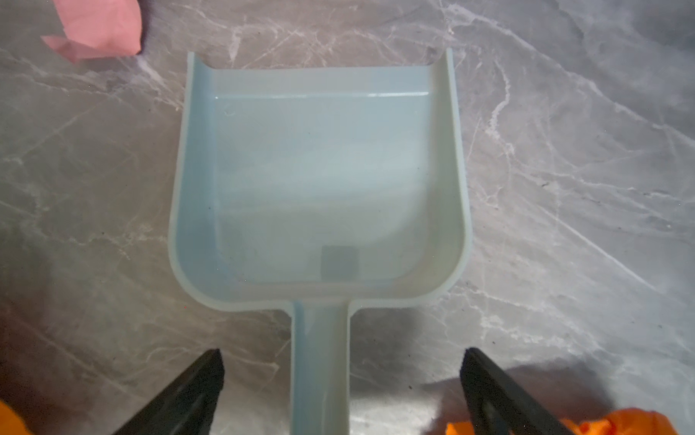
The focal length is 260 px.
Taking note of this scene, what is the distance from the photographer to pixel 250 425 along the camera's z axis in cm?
11.4

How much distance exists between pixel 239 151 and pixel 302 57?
5.8 cm

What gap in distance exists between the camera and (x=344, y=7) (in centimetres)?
14.3

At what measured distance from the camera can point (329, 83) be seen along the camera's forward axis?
0.136 meters

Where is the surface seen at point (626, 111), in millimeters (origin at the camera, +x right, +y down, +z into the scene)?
(149, -53, 139)

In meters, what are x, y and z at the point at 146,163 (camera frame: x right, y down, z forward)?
(-0.101, -0.025, 0.128)

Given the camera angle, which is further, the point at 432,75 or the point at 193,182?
the point at 432,75

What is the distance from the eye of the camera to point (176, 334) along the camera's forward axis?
0.386 feet

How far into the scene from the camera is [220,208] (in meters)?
0.125

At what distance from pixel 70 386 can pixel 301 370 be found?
11.2cm

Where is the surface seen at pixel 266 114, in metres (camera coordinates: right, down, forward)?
(-0.042, -0.050, 0.133)

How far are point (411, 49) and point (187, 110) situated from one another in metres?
0.117

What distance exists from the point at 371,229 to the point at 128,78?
0.482ft

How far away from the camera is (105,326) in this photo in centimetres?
11.7

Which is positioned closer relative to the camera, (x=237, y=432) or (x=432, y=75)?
(x=237, y=432)

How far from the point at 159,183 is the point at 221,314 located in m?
0.068

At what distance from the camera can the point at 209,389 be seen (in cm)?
8.5

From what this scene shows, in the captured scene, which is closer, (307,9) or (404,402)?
(404,402)

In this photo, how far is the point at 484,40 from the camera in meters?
0.143

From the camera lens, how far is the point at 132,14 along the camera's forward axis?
133 mm

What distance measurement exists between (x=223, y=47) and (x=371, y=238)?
124 millimetres
